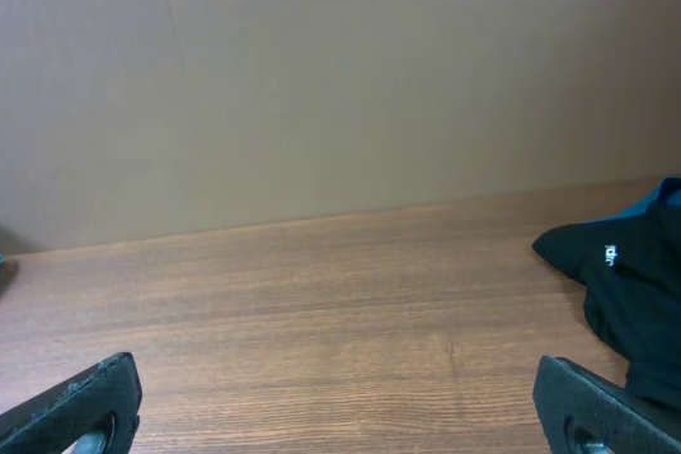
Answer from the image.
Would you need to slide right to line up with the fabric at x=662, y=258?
yep
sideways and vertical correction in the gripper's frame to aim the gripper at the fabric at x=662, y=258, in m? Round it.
right by 0.27m and down by 0.10m
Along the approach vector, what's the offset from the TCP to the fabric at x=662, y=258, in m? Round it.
0.24m
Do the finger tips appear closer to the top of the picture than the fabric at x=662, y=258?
nope
